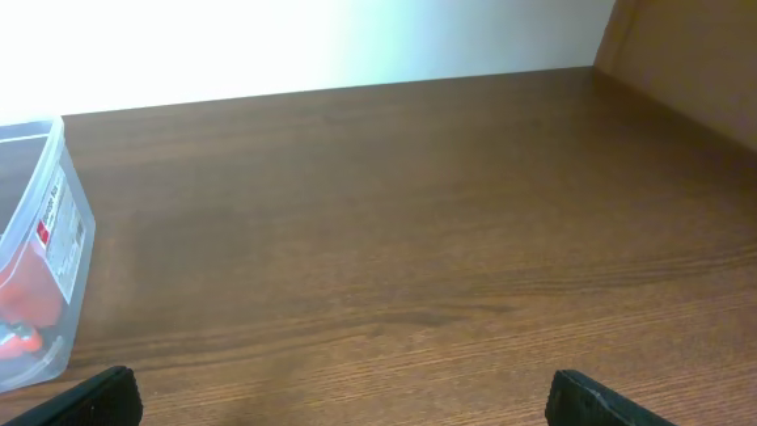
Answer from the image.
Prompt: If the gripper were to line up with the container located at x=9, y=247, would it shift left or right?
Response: Left.

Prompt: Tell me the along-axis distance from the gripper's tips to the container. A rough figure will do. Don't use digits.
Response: Twelve centimetres.

